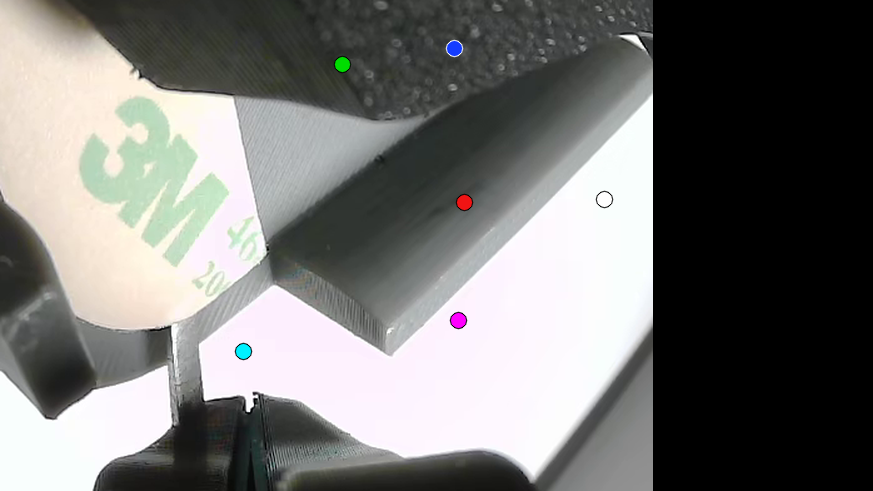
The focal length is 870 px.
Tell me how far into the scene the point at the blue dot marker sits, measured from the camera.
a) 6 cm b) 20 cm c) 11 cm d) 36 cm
a)
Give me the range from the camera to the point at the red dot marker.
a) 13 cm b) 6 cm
a)
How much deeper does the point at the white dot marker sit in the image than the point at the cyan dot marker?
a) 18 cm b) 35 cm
a)
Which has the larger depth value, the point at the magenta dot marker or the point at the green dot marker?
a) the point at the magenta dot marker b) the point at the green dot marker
a)
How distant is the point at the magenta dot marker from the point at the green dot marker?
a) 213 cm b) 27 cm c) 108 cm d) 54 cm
b)
